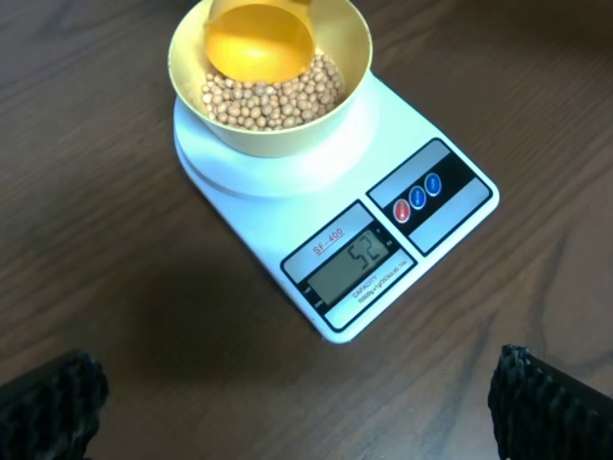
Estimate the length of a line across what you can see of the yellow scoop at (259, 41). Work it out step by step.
Physical span ≈ 6.6 cm
Edge pixels: (206, 41), (314, 41)
Span in pixels = 314 - 206 = 108 px
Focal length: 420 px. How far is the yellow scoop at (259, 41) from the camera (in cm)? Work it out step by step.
Depth = focal length × physical span / span in pixels = 420 × 6.6 / 108 = 25.7 cm
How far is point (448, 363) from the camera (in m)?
0.25
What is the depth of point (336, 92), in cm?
26.5
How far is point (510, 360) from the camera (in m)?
0.09
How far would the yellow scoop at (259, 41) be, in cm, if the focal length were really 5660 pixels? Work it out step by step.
Depth = focal length × physical span / span in pixels = 5660 × 6.6 / 108 = 345.9 cm
